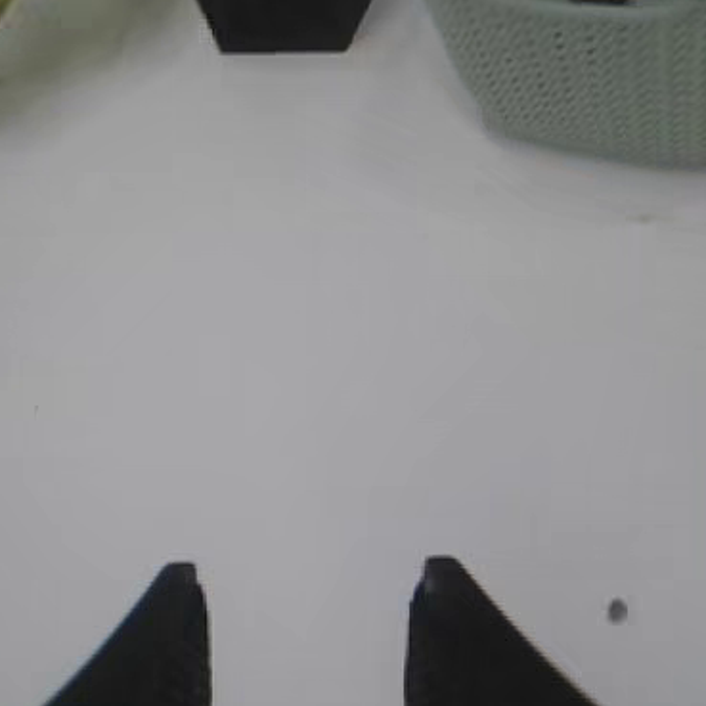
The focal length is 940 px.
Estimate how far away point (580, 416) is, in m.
0.302
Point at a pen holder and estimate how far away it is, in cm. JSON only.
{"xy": [261, 10], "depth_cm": 43.7}
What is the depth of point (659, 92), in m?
0.306
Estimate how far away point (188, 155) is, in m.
0.439
